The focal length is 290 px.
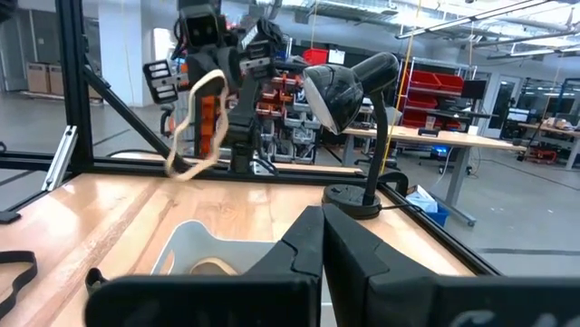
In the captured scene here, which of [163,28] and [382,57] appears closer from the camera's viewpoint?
[382,57]

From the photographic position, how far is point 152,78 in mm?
393

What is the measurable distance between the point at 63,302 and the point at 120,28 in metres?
5.35

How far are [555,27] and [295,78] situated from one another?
4793 millimetres

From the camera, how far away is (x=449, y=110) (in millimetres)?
3680

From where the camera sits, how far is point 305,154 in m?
2.39

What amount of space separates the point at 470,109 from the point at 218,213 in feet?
13.41

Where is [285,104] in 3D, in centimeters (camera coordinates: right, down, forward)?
(-5.3, -47.9, 232.9)

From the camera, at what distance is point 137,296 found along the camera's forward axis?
3.5 centimetres

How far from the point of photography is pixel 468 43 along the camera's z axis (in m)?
4.94

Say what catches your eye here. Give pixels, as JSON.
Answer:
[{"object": "tan rubber band", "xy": [196, 123]}]

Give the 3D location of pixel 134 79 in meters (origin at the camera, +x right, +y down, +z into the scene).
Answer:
(-2.530, -1.368, 4.694)

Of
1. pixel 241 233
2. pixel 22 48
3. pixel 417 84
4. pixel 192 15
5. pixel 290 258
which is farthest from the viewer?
pixel 22 48

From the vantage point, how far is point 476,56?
16.225 ft

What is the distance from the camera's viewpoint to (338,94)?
482mm

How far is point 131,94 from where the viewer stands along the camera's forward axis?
185.54 inches

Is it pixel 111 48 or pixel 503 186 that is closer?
pixel 503 186

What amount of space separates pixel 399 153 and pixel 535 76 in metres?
3.02
